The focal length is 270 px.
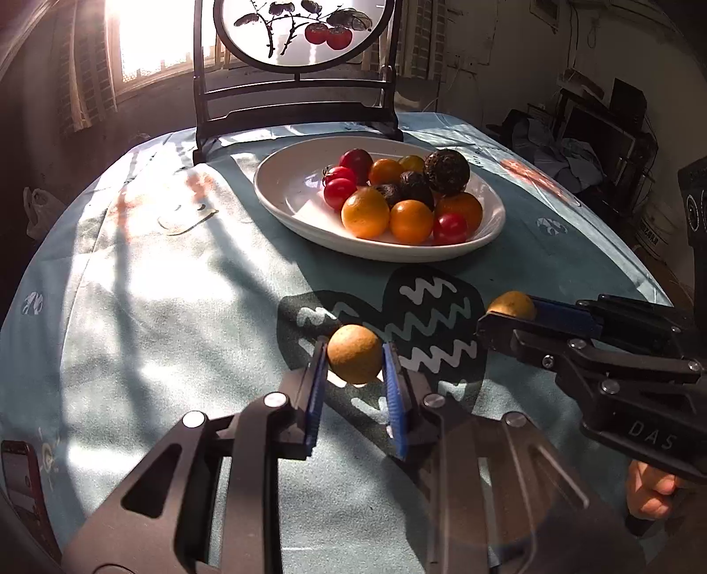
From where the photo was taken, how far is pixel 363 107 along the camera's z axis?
43.9 cm

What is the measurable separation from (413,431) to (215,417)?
0.110 meters

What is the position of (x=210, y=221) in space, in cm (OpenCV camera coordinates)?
(-14.2, -5.8, 24.0)

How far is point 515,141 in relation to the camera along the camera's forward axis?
906 millimetres

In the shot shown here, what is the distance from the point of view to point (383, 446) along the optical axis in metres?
0.120

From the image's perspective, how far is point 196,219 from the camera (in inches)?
9.46

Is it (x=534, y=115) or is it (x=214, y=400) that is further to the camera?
(x=534, y=115)

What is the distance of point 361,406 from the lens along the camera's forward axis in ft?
0.445

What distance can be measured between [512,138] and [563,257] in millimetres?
997

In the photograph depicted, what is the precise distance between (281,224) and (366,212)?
0.081m

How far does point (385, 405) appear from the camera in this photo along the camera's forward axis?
5.42 inches

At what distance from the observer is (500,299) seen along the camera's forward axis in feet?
0.381

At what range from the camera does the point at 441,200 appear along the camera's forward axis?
0.229 m

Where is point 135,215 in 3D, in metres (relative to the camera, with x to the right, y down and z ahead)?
(-0.253, -0.075, 0.233)

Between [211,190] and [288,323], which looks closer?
[288,323]

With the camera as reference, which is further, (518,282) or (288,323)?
(518,282)

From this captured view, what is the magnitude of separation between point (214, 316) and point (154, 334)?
1.94 inches

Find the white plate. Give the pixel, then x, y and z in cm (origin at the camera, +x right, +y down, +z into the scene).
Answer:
[283, 176], at (-7.7, -11.3, 27.4)

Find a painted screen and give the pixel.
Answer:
(300, 31)
